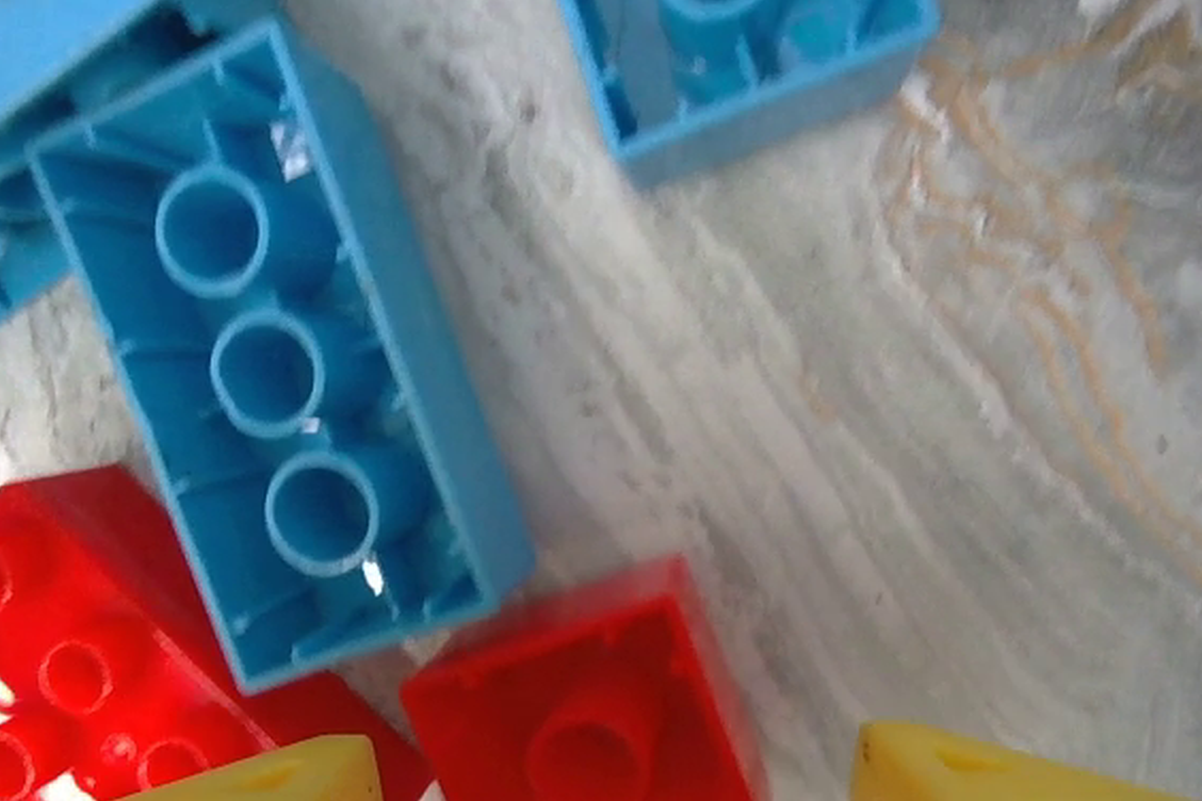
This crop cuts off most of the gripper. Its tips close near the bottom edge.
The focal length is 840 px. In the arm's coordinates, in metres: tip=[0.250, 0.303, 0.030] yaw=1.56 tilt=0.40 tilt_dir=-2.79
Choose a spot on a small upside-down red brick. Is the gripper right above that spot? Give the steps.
Small upside-down red brick: at (587, 750)
Going straight down, the gripper lands at: (615, 767)
Error right in the picture ≈ -0.002 m
Error up in the picture ≈ 0.004 m
Picture right, in the arm's axes = (cos(yaw), sin(yaw)) = (cos(1.56), sin(1.56)) = (0.011, 1.000)
Picture up, in the arm's axes = (-sin(yaw), cos(yaw)) = (-1.000, 0.011)
Move = error right * picture right + error up * picture up = -0.002 * (0.011, 1.000) + 0.004 * (-1.000, 0.011) = (-0.004, -0.002) m
Goal = tip + move = (0.250, 0.303) + (-0.004, -0.002) = (0.246, 0.301) m
Distance to move = sqrt((-0.004)^2 + (-0.002)^2) = 0.004 m
Lined up (within 0.02 m)? 0.004 < 0.02, so yes
